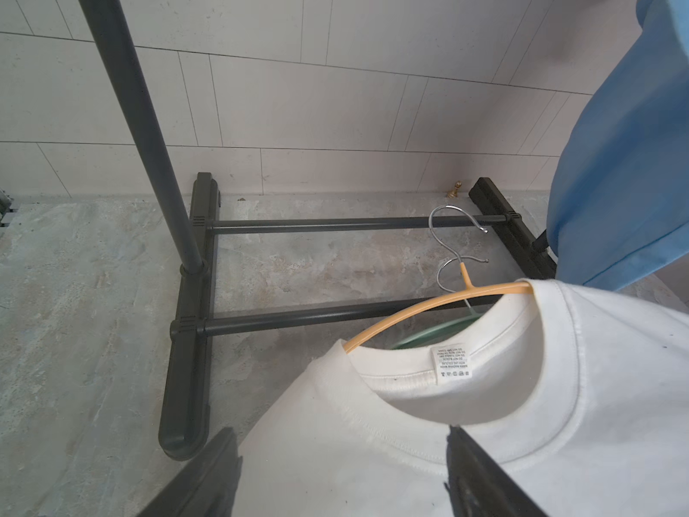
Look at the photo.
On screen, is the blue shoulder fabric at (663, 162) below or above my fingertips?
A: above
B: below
A
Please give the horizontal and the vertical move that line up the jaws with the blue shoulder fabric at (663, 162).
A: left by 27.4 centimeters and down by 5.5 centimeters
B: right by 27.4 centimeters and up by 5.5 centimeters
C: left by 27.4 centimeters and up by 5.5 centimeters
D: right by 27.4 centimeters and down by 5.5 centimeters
B
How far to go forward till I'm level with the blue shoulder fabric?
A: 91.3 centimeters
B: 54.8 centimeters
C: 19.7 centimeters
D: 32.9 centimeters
C
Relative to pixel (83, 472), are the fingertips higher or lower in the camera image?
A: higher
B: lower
A
